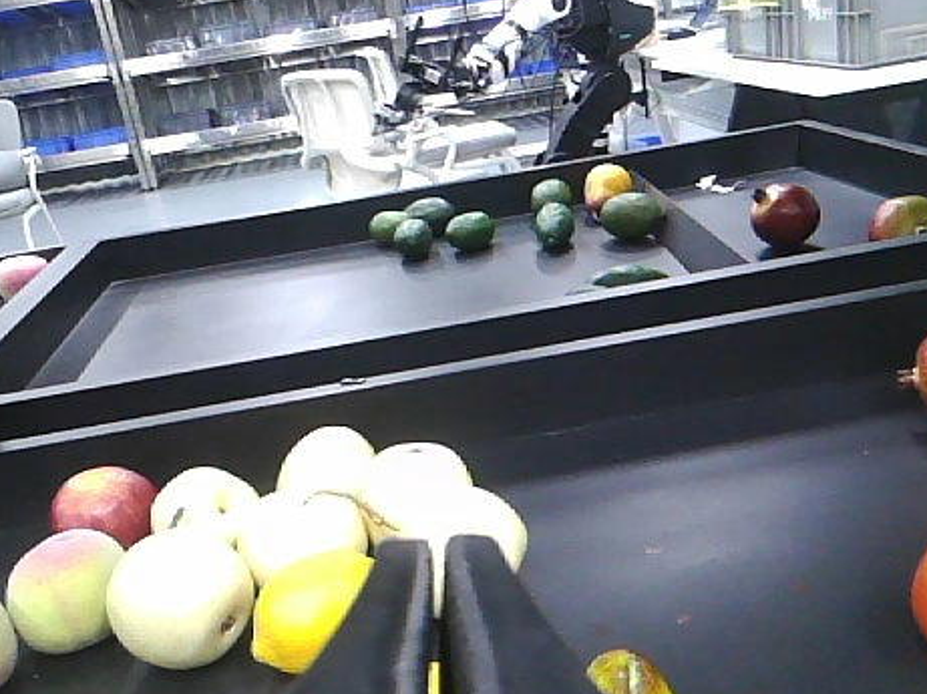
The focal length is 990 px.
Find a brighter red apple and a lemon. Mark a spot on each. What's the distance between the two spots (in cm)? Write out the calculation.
Brighter red apple: pixel (105, 497), depth ≈ 72.6 cm
Lemon: pixel (306, 598), depth ≈ 57.6 cm
Gap in the image plane ≈ 16.8 cm
Depth gap = 72.6 - 57.6 = 15.0 cm
Distance = √(gap in the image plane² + depth gap²) = √(16.8² + 15.0²) = 22.5 cm
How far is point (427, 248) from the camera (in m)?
1.47
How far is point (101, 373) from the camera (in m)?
1.19
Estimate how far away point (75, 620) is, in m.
0.64
